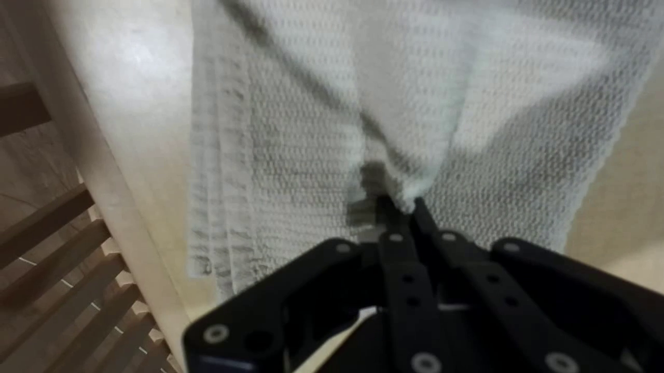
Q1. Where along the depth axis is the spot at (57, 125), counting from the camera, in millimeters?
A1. I'd estimate 173 mm.

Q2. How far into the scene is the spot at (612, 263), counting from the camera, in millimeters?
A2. The depth is 198 mm.

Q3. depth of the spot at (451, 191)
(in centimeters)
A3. 16.9 cm from the camera.

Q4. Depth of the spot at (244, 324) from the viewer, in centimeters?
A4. Estimated at 8.9 cm.

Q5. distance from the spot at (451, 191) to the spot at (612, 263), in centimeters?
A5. 10.4 cm or so.

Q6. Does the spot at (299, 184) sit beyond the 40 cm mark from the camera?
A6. Nope.

